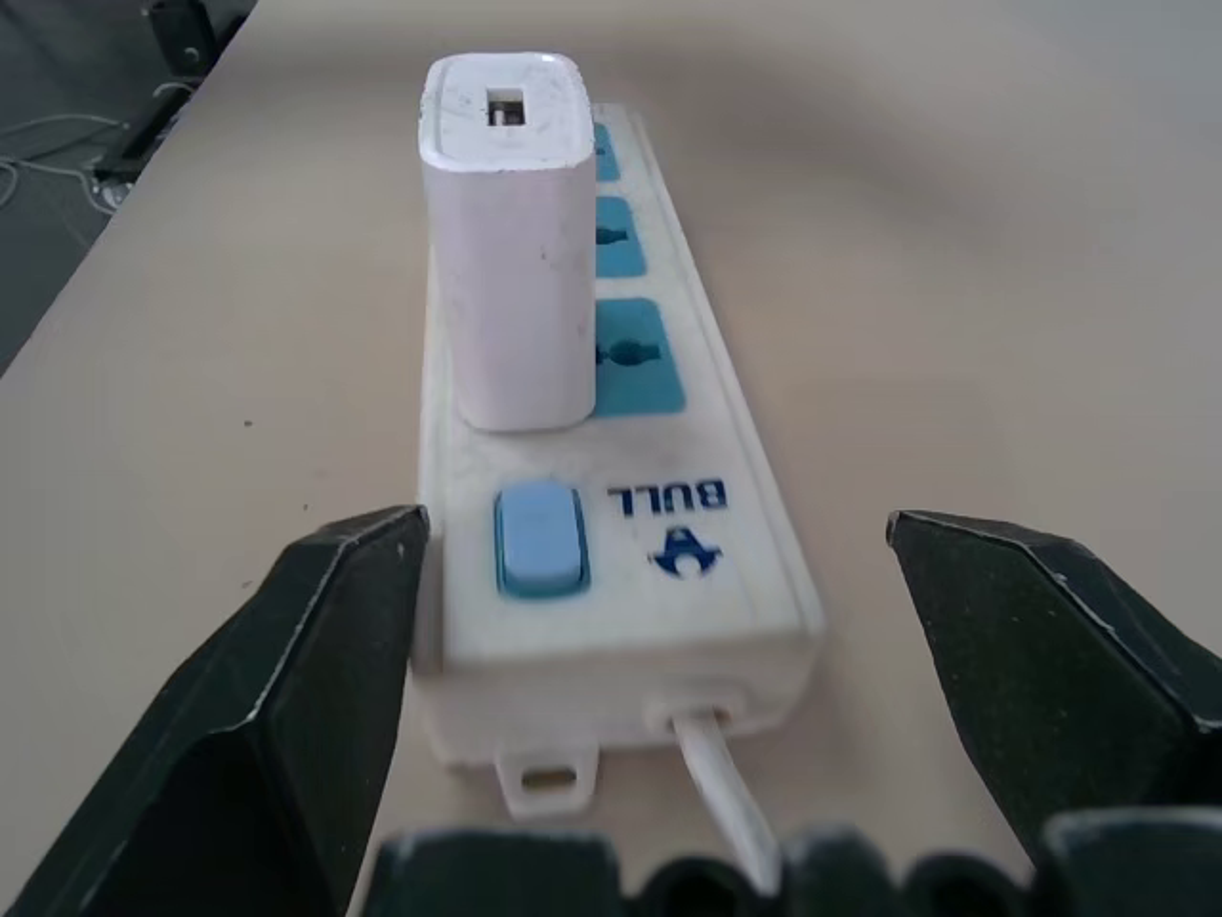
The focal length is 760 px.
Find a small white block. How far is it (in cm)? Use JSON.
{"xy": [508, 239], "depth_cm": 10.0}
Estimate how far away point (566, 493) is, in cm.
11.4
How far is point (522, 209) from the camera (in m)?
0.098
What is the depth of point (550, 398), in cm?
11.7
